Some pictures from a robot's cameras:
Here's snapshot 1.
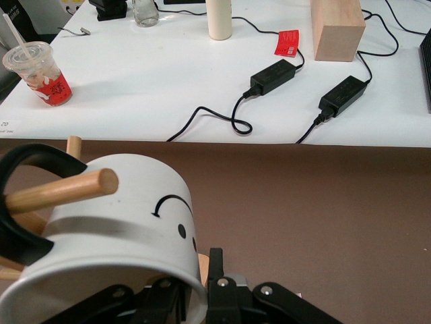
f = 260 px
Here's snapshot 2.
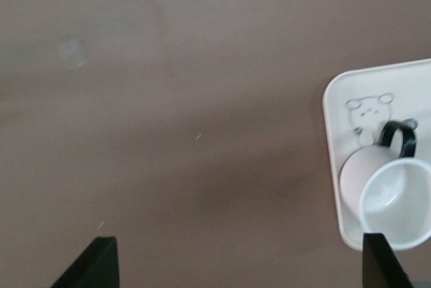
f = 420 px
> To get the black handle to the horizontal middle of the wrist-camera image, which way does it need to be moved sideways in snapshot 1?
right
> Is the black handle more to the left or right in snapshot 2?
right
